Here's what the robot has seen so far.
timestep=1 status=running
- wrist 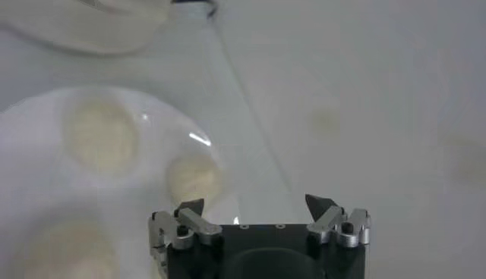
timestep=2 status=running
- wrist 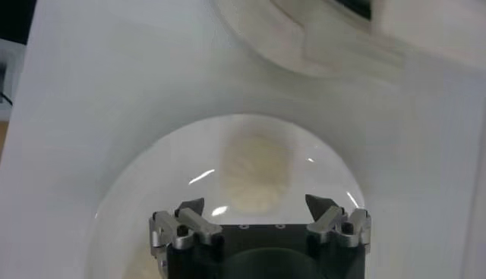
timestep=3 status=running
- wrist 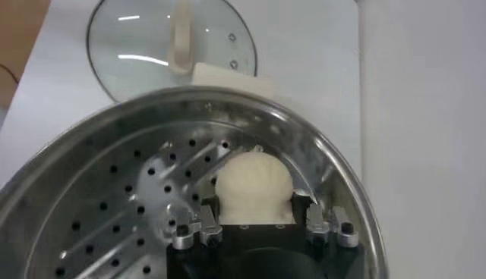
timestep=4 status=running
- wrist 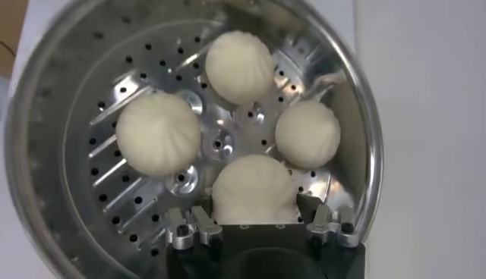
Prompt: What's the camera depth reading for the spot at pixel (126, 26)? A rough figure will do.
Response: 24 centimetres

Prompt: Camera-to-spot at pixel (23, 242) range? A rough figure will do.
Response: 32 centimetres

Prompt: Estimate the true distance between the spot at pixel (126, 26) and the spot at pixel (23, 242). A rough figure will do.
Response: 31 centimetres

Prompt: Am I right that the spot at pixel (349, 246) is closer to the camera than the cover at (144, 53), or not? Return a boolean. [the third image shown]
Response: True

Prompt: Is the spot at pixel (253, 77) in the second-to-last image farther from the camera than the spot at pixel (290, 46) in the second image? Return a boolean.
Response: False

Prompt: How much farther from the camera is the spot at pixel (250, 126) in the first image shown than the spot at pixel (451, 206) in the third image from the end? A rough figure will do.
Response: 20 centimetres

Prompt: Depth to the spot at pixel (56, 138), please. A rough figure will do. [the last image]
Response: 21 centimetres

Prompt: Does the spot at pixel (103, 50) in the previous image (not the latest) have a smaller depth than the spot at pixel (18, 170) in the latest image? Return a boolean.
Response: False

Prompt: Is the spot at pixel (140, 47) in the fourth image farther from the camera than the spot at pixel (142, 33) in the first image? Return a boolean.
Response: False

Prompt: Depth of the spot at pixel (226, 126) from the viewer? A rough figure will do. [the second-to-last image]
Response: 27 centimetres

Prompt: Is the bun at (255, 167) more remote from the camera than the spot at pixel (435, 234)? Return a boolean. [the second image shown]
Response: False

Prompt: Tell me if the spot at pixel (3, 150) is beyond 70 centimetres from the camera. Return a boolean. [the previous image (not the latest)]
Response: False

